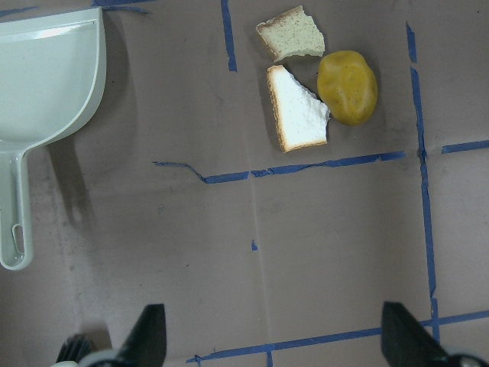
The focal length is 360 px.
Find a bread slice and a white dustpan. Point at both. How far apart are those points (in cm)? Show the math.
Bread slice: at (301, 115), depth: about 45.0 cm
White dustpan: at (51, 55), depth: about 44.2 cm
Gap across the image: about 32.2 cm
Depth gap = 45.0 - 44.2 = 0.8 cm
Straight-line distance = sqrt(gap across the image^2 + depth gap^2) = sqrt(32.2^2 + 0.8^2) = 32.2 cm
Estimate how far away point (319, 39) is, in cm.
44.3
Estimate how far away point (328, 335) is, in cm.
49.2
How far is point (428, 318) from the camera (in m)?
0.497
